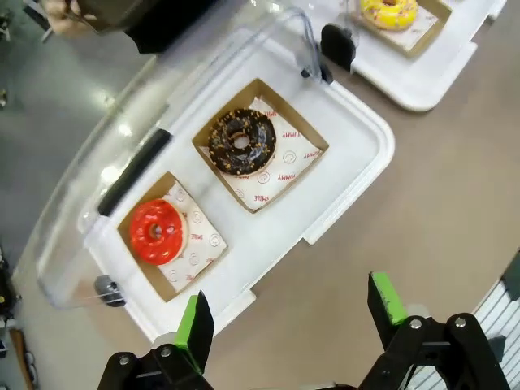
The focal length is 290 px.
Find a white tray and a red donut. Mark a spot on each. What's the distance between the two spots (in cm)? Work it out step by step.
White tray: at (261, 237), depth: about 38.3 cm
Red donut: at (158, 227), depth: about 37.8 cm
Difference in the image plane: about 13.8 cm
Depth difference = 38.3 - 37.8 = 0.5 cm
Straight-line distance = sqrt(difference in the image plane^2 + depth difference^2) = sqrt(13.8^2 + 0.5^2) = 13.8 cm
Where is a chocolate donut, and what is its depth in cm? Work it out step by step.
Pixel: (237, 162)
Edges: (209, 142), (275, 142)
Span in the image = 275 - 209 = 66 px
Actual span: about 8.8 cm
Depth = focal length * actual span / span in the image = 290 * 8.8 / 66 = 38.7 cm
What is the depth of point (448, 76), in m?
0.373
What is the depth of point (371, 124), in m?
0.385
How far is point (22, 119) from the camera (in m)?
1.473
